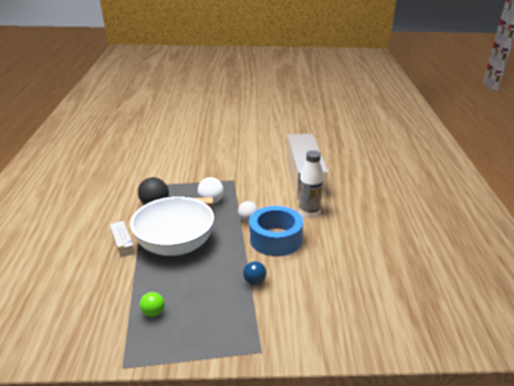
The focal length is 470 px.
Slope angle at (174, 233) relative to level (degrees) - 1 deg
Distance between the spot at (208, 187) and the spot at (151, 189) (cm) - 11.8 centimetres
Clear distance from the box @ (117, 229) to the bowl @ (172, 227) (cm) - 1.3 centimetres
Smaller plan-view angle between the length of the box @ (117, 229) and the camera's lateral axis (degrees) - 66 deg
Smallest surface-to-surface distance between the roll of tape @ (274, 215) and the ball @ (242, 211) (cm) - 1.5 centimetres
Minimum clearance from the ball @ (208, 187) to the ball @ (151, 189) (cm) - 6.2 centimetres
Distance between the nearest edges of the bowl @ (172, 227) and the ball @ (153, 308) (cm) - 9.9 centimetres
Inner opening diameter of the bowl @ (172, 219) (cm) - 15.0 centimetres
